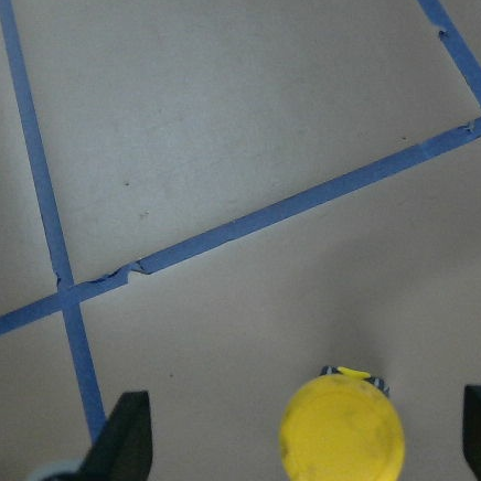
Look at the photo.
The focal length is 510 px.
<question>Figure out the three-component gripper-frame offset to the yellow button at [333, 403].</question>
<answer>15 mm to the right, 23 mm down and 48 mm forward</answer>
